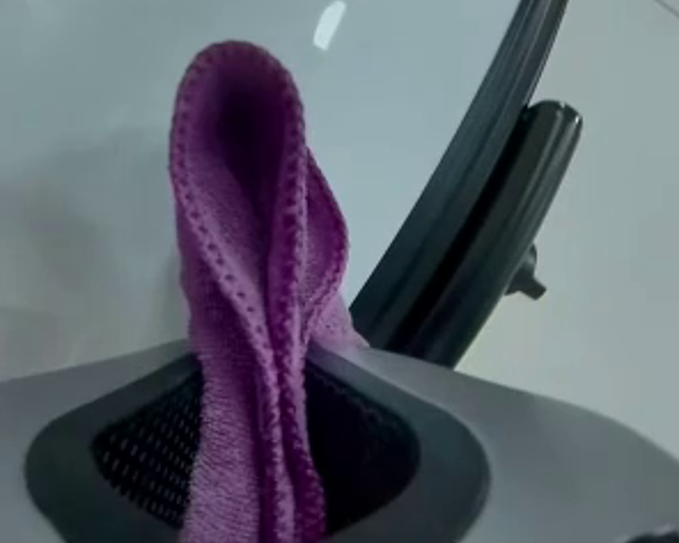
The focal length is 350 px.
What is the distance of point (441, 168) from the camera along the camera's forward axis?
0.414 feet

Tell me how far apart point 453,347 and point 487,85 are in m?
0.10

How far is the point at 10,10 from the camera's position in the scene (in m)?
0.09

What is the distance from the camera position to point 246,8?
11.7 centimetres

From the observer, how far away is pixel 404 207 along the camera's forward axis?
0.430 feet

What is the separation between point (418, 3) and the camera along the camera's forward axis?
4.61 inches

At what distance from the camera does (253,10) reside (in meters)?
0.12

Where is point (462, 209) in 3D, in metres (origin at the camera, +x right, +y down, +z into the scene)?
(0.044, -0.020, 0.122)

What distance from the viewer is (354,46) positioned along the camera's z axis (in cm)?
12.2

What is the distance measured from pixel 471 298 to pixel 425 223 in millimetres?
30

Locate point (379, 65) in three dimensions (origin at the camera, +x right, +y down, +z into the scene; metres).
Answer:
(0.019, -0.080, 0.123)

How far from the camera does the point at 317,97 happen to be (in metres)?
0.13

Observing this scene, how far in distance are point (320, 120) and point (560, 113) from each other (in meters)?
0.09

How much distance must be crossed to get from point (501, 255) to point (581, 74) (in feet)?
3.37

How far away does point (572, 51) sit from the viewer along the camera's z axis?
0.77 metres

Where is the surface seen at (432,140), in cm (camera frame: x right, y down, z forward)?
(3.7, -4.7, 12.5)
